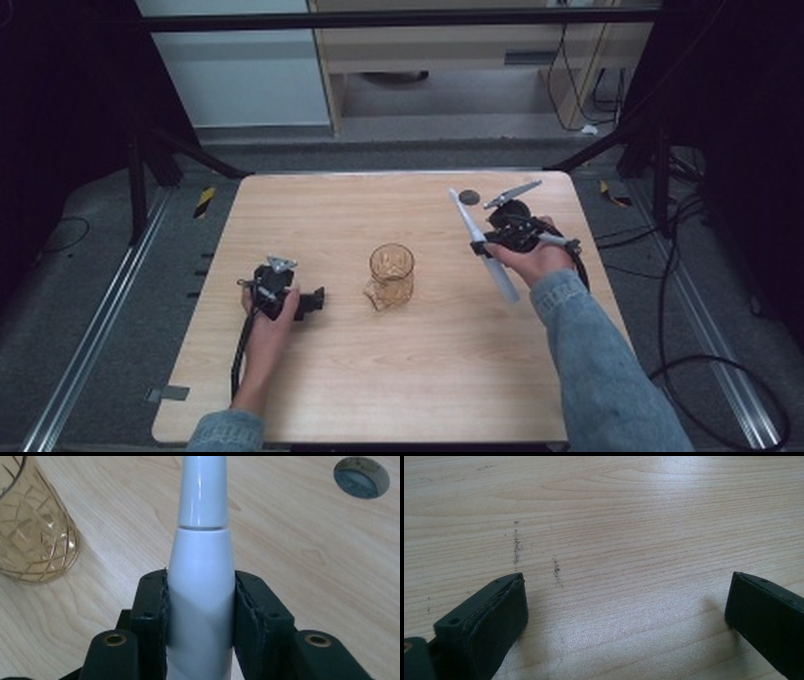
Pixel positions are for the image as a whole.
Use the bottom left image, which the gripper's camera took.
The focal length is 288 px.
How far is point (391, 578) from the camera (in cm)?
22.6
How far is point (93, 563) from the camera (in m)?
0.241
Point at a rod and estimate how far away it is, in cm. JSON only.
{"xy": [205, 483], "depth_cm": 8.4}
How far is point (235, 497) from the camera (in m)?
0.259
